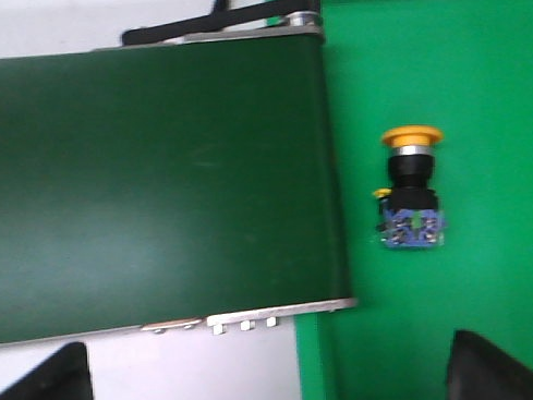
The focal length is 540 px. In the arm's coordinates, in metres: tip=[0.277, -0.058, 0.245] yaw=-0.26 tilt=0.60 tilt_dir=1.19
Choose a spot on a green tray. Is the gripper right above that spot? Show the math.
Green tray: pixel (508, 67)
Where the gripper would land: (250, 367)
Offset right in the image ≈ 0.188 m
Offset up in the image ≈ 0.206 m
Image right, in the arm's axes = (cos(yaw), sin(yaw)) = (cos(-0.26), sin(-0.26)) = (0.966, -0.257)
Image up, in the arm's axes = (-sin(yaw), cos(yaw)) = (0.257, 0.966)
Move = offset right * image right + offset up * image up = 0.188 * (0.966, -0.257) + 0.206 * (0.257, 0.966) = (0.235, 0.151) m
New position = tip + move = (0.277, -0.058) + (0.235, 0.151) = (0.512, 0.093) m
Length of the move = sqrt(0.235^2 + 0.151^2) = 0.279 m
Lined up (within 0.02 m)? 0.279 >= 0.02, so no
